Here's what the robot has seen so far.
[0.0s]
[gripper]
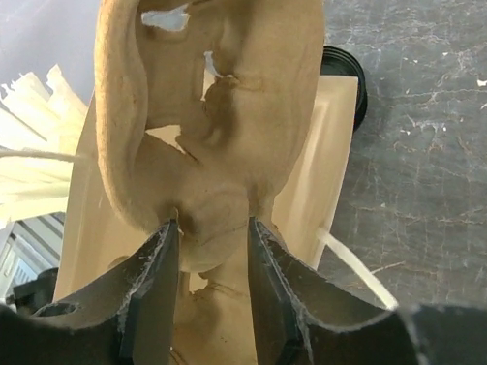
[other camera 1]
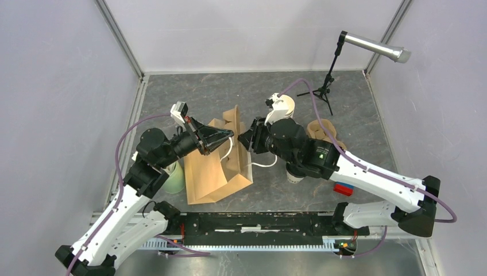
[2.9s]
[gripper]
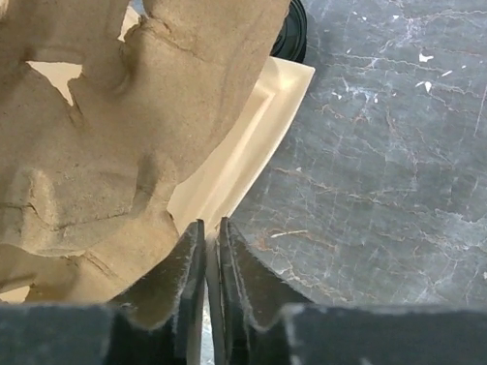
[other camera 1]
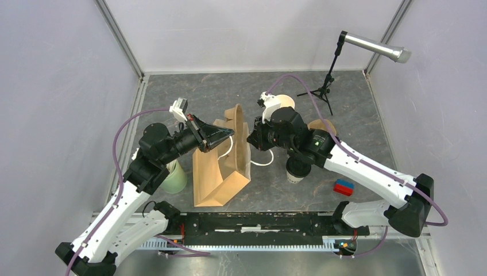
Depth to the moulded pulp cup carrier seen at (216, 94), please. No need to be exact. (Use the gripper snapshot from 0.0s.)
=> Depth: 0.17 meters.
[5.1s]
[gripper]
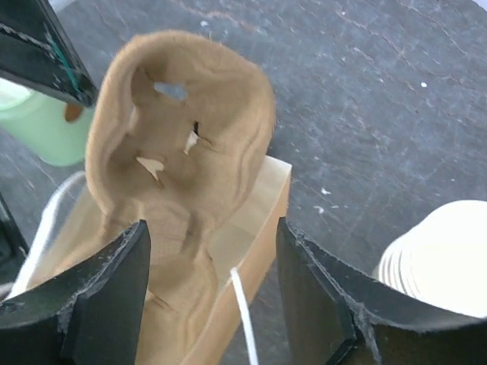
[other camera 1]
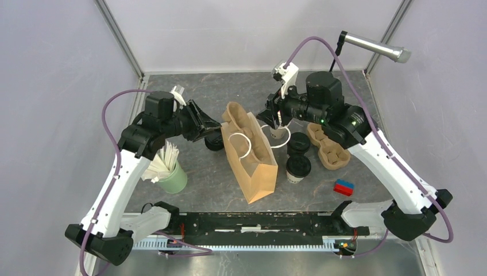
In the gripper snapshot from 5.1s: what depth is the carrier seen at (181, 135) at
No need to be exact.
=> Looks like 0.23 meters.
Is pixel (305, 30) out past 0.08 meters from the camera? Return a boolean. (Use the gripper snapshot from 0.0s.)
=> True
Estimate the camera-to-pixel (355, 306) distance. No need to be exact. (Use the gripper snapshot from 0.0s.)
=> Roughly 0.08 meters from the viewpoint.
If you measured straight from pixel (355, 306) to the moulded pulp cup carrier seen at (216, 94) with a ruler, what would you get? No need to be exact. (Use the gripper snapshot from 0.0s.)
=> Close to 0.11 meters.
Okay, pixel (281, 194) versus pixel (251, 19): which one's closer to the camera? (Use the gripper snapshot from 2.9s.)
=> Pixel (251, 19) is closer.
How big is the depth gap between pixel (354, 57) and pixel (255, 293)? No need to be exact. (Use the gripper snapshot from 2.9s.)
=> I'd say 0.30 meters.
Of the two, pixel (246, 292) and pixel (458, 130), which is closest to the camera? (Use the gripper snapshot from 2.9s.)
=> Pixel (246, 292) is in front.
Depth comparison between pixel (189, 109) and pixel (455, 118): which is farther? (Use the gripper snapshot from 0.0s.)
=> The more distant is pixel (455, 118).
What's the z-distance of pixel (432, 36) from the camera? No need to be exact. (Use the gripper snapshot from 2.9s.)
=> It's roughly 0.37 meters from the lens.
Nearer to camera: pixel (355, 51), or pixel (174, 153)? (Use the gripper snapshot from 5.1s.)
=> Closer: pixel (174, 153)
